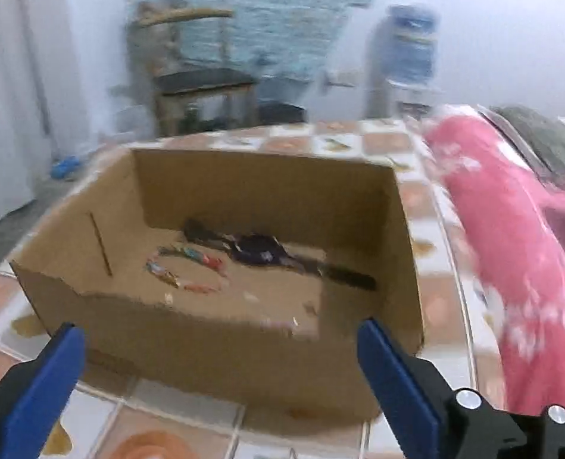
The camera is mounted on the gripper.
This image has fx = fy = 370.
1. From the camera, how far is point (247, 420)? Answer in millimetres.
approx. 256mm
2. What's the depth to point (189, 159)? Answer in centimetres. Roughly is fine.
approx. 41cm
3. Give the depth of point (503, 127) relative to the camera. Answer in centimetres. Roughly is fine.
approx. 64cm
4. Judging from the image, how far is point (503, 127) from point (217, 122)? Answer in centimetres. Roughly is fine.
approx. 160cm
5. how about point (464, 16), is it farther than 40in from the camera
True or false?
true
